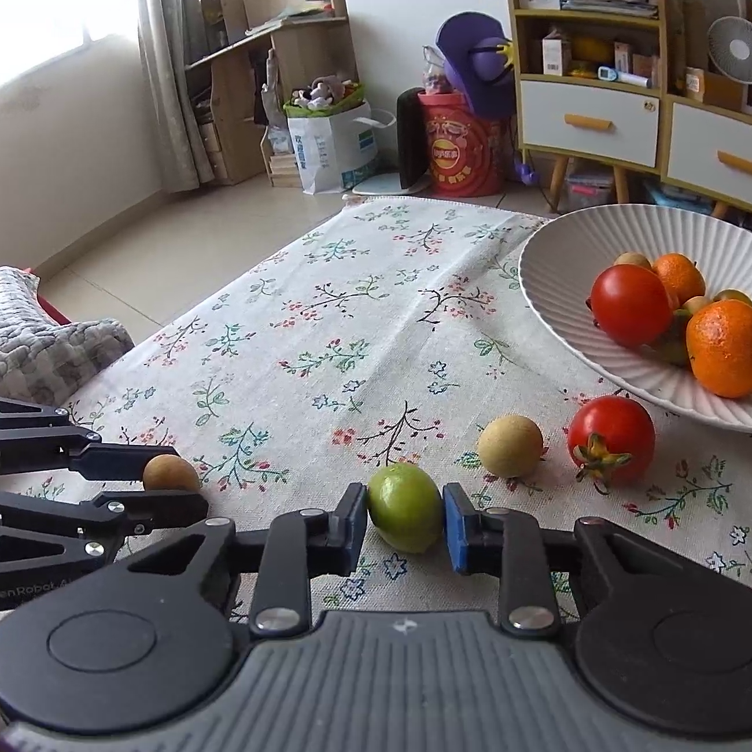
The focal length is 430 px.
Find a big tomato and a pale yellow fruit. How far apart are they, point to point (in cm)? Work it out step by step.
Big tomato: at (630, 313), depth ≈ 17.0 cm
Pale yellow fruit: at (510, 446), depth ≈ 16.2 cm
Difference across the image ≈ 8.1 cm
Depth difference = 17.0 - 16.2 = 0.8 cm
Straight-line distance = sqrt(difference across the image^2 + depth difference^2) = sqrt(8.1^2 + 0.8^2) = 8.1 cm
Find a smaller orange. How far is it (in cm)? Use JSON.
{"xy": [679, 278], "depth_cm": 19.9}
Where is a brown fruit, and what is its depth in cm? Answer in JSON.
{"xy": [170, 472], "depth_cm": 17.2}
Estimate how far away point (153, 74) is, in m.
1.365
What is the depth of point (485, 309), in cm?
25.7
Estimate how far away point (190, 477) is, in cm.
17.8
